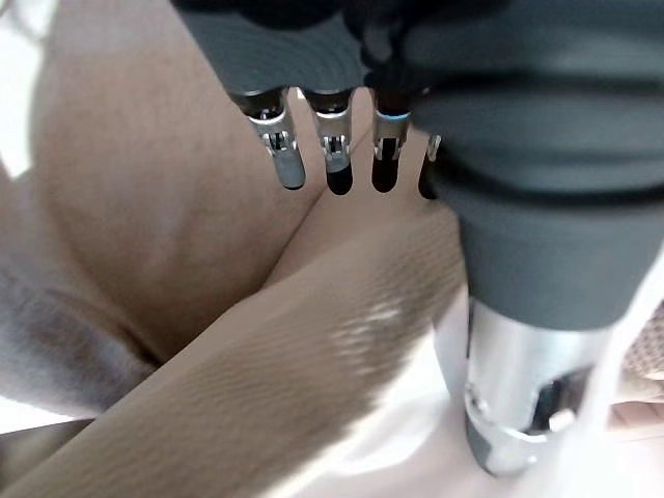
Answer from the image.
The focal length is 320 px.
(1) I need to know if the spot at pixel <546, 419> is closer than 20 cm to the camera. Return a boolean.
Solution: true
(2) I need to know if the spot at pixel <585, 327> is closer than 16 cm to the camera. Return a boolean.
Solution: true
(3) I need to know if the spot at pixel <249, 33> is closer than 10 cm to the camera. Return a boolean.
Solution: true
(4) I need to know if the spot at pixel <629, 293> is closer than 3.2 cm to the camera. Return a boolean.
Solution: false
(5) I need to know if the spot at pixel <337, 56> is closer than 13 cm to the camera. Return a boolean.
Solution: true
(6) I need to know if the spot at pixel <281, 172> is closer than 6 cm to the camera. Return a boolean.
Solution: false
